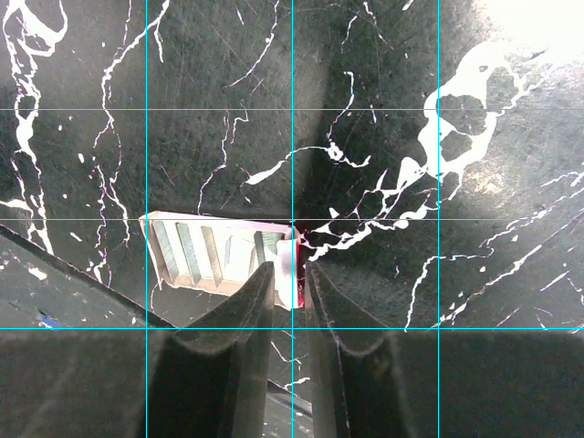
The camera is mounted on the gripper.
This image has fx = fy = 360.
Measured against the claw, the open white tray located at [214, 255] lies left.
